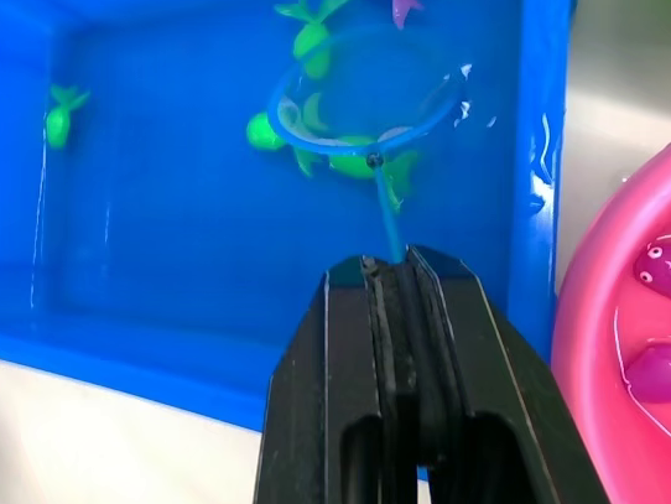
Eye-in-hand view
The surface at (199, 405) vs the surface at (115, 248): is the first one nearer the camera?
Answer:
yep
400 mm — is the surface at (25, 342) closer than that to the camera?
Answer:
yep
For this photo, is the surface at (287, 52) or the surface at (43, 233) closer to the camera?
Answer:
the surface at (287, 52)
